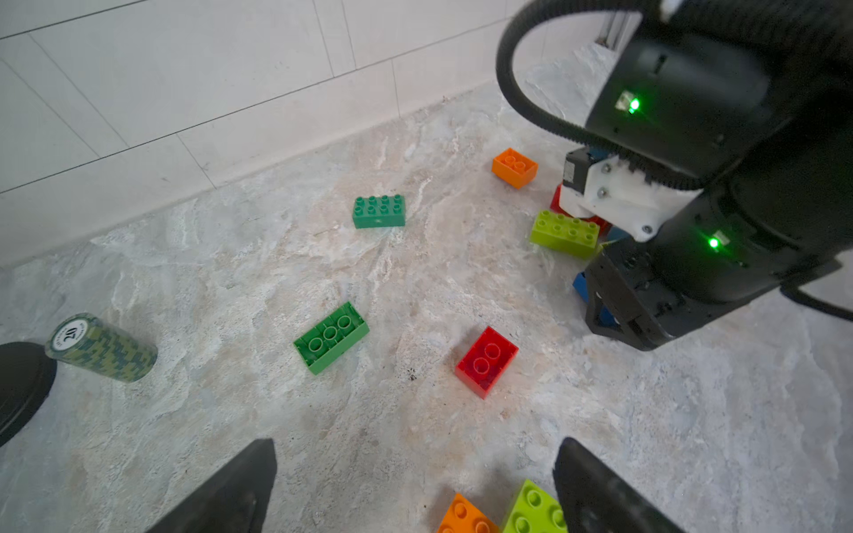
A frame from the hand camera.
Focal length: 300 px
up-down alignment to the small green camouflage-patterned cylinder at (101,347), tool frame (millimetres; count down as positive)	76
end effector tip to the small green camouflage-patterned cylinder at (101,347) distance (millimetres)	314
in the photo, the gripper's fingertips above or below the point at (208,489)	above
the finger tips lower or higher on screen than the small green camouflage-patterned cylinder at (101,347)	lower
